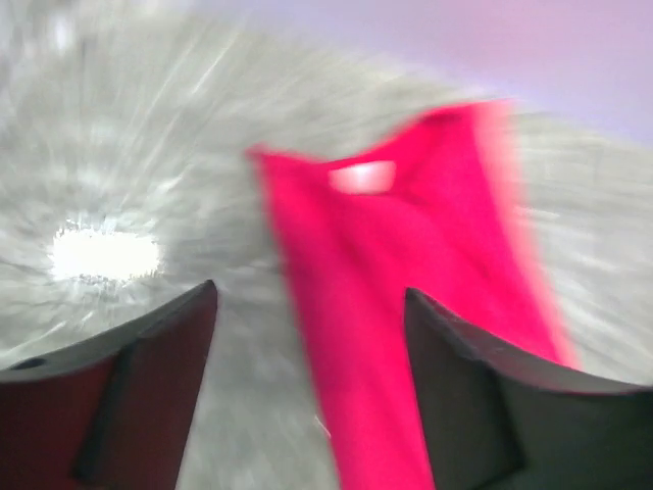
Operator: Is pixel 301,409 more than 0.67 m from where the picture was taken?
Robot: no
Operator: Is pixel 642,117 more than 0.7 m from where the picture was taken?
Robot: no
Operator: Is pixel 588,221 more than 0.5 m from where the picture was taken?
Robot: no
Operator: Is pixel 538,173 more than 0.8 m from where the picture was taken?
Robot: no
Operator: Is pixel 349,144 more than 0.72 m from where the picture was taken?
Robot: no
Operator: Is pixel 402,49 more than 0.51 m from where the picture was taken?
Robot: no
